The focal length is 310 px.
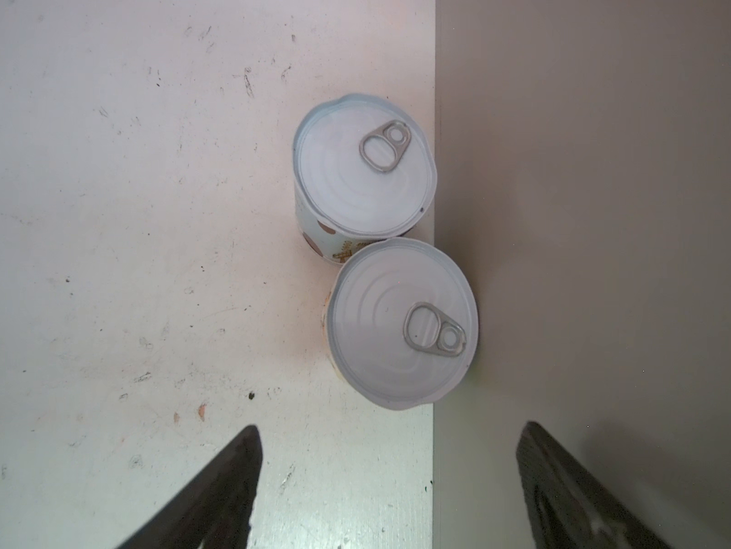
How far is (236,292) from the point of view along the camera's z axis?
19.2cm

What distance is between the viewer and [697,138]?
0.220 feet

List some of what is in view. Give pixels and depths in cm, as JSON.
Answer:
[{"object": "blue-labelled can", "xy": [363, 170], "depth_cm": 15.6}]

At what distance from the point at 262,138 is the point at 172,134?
0.176 feet

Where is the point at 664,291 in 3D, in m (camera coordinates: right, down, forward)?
(0.076, 0.004, 0.072)

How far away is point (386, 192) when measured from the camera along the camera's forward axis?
0.511 ft

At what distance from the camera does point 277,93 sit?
8.71 inches

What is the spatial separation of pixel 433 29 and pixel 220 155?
206 millimetres

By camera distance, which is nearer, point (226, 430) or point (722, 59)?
point (722, 59)

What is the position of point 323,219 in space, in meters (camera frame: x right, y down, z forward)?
(-0.019, -0.025, 0.147)

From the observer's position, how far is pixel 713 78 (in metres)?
0.07

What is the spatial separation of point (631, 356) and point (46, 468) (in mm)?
251

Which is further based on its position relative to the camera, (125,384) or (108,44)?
(108,44)

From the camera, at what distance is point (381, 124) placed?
0.533 feet

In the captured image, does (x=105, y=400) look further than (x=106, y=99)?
No

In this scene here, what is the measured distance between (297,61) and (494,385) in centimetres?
24.1

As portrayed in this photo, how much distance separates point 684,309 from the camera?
67mm

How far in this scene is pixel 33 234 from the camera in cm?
18.0
